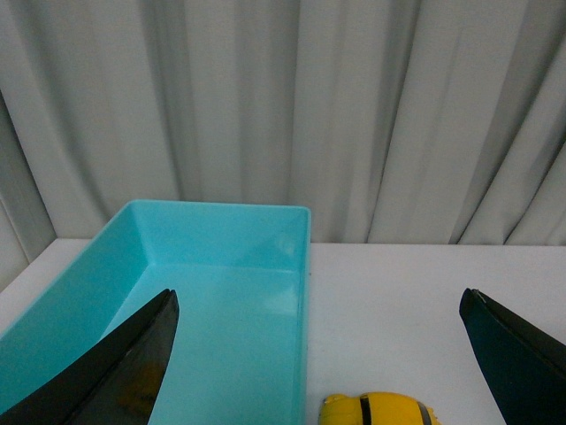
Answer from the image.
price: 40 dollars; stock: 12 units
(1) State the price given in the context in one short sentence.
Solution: The price is 40 dollars.
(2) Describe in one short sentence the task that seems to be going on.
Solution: A gripper seems to be moving small objects between the table and a bin.
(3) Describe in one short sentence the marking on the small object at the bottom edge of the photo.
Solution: It is yellow with a dark stripe across it.
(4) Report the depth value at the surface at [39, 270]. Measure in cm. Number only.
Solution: 50.6
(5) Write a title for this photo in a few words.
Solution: Gripper over a turquoise bin
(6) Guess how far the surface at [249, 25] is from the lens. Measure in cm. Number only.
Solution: 39.1
